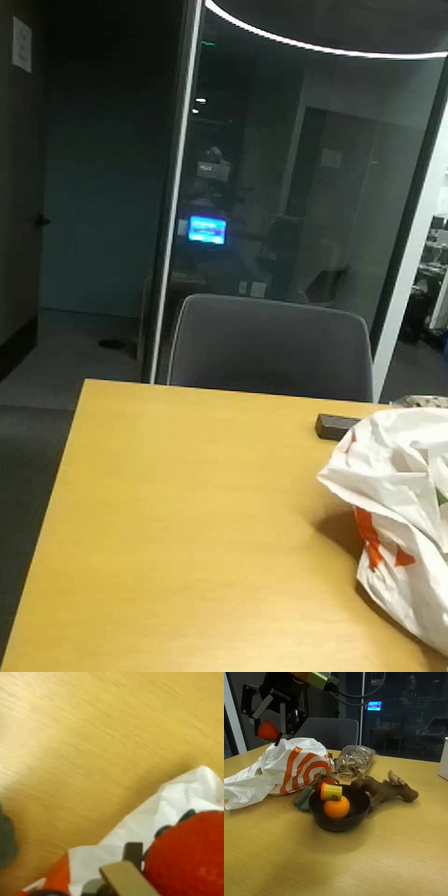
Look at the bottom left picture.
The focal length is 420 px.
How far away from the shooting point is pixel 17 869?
38.5cm

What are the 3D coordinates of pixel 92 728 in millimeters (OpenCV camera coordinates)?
(-17, -49, 382)

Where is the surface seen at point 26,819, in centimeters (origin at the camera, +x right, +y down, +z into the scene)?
(-7.7, 3.2, 37.6)

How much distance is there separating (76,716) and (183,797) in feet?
0.384

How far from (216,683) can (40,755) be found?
7.56 inches

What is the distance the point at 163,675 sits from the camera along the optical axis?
39.8cm

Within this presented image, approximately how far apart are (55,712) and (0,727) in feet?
0.158

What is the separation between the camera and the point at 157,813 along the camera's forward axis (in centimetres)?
35.8

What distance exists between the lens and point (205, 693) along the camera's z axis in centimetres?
42.2

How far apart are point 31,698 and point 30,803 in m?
0.090

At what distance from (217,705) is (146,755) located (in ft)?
0.304

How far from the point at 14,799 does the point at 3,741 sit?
52 mm

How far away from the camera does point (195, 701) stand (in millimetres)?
420

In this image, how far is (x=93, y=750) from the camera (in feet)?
1.271

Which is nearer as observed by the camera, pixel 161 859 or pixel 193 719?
pixel 161 859

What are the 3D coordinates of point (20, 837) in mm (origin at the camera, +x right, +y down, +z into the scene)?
(-83, 48, 378)

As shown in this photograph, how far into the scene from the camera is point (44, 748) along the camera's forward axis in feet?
1.206

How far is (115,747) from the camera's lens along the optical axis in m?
0.396

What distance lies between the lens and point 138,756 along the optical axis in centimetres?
40.8
